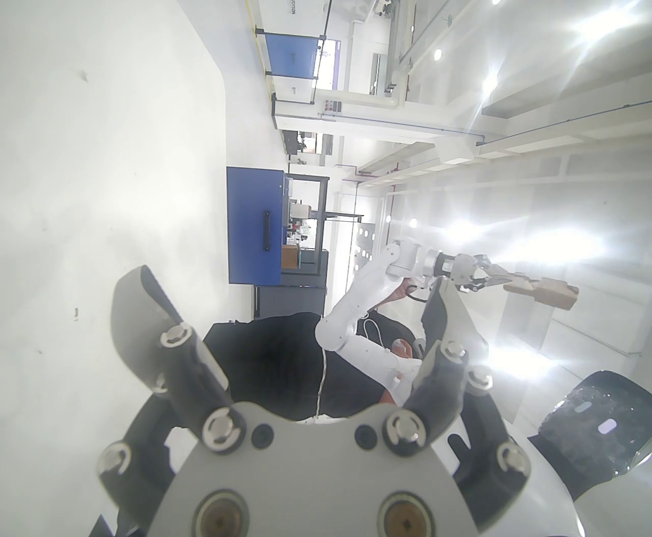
I need the actual distance from the point at column 134, row 116 to the point at column 135, row 316, not the on-screen one.
A) 1.1 inches
B) 11.9 inches
C) 5.4 inches
D) 2.5 inches

B)

I need the actual distance from the point at column 294, row 284 to the point at column 241, row 342, not the on-screen one.
A) 142.8 inches
B) 248.6 inches

A)

I need the actual distance from the point at column 423, row 34 to the point at column 178, row 403, not the on-screen one.
A) 96.7 inches
B) 159.7 inches
C) 263.8 inches
D) 435.7 inches

C)

Depth reading at the point at column 178, row 403?
A) 5.9 inches
B) 3.8 inches
C) 1.6 inches
D) 2.5 inches

D)

Please report the distance between the lens and the point at column 423, row 34.
A) 174.8 inches
B) 350.1 inches

A)

I'm trying to figure out if the point at column 241, row 342 or the point at column 294, row 284 is closer to the camera. Which?
A) the point at column 241, row 342
B) the point at column 294, row 284

A)

